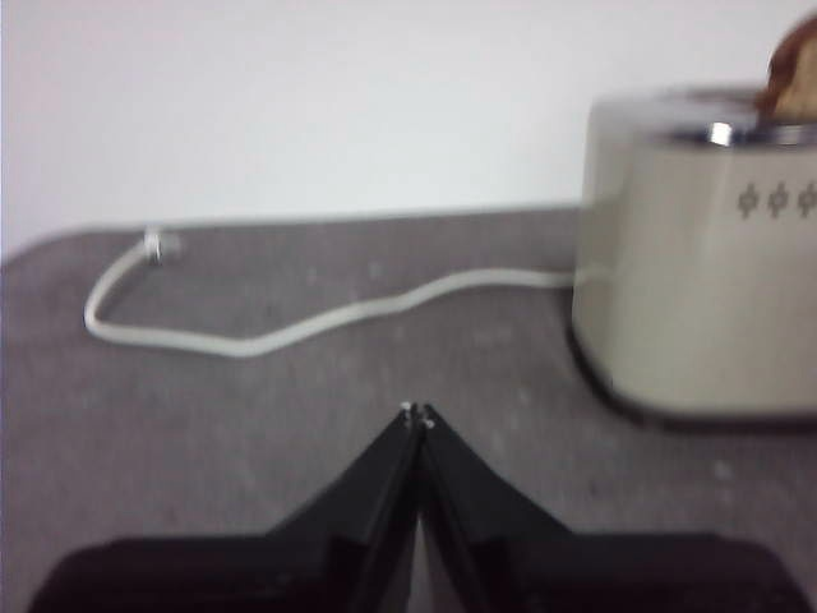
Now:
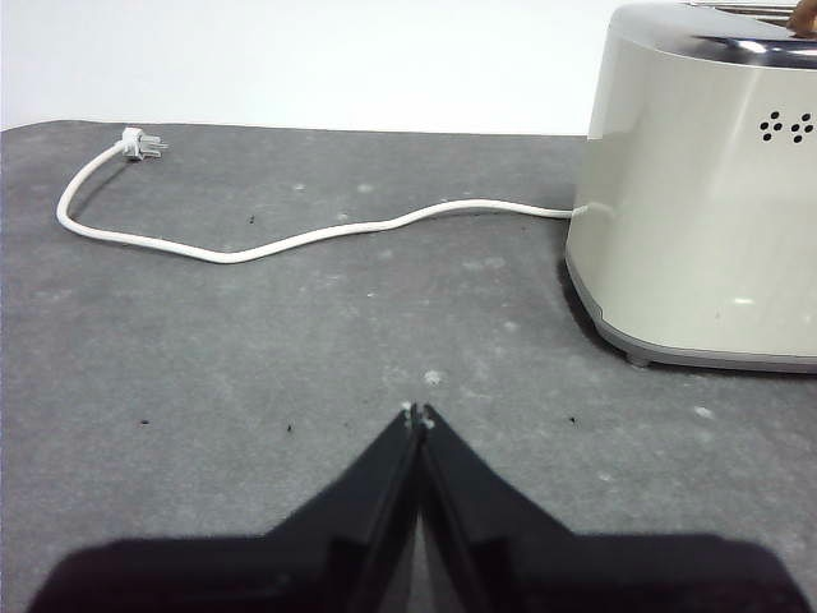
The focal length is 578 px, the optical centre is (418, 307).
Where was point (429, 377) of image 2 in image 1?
hidden
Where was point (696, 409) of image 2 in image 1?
[715, 470]
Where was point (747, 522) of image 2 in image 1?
hidden
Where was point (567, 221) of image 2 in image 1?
[571, 290]
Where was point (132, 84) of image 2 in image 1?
[153, 190]
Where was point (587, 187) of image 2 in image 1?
[587, 252]
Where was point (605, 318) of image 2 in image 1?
[615, 381]
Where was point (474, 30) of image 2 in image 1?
[468, 116]
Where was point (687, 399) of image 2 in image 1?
[705, 460]
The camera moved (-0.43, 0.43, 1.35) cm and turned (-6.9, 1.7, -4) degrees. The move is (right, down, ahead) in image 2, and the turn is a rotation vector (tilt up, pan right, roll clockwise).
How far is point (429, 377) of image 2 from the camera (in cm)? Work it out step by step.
Match in image 1: hidden, so can't triangulate
Estimated depth ≈ 32.8 cm
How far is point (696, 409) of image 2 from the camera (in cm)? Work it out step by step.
Match in image 1: (715, 470)
Lens distortion: small
With the camera's turn undone = (715, 470) rotated by (6.9, -1.7, 4) degrees = (677, 414)
Disparity in x = 677 - 696 = -19 px
Pixels from centre = 677 - 418 = 259 px
Depth = (focal length * move right - pixels from centre * move ahead) / disparity = (578 * (-0.43) - 259 * 1.35) / (-19) = (-248.54 - 349.65) / (-19) = -598.19 / (-19) = 31.5 cm
